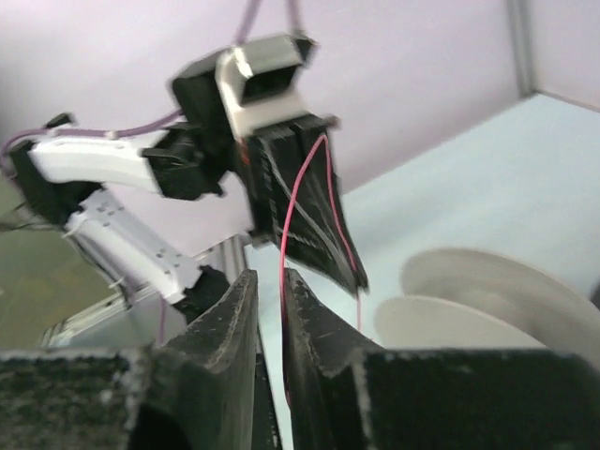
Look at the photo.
Q1. Depth-wise, the surface at (215, 141) or the surface at (591, 208): which comes first?
A1. The surface at (215, 141), I think.

Q2. Is it more than 0.3m from the camera to the surface at (571, 157)? True or false?
A2. true

Q3. How far from the surface at (215, 141) is the surface at (39, 175)? Measure in meters.
A3. 0.268m

Q4. dist the surface at (210, 245) to the surface at (591, 208)? Measure in meters.
A4. Close to 0.733m.

Q5. What's the 3D distance the surface at (321, 224) to the surface at (571, 157)? Measure in meters.
A5. Looks like 0.602m.

Q6. Between the surface at (444, 332) and the surface at (210, 245), which is nearer the lens?
A6. The surface at (444, 332).

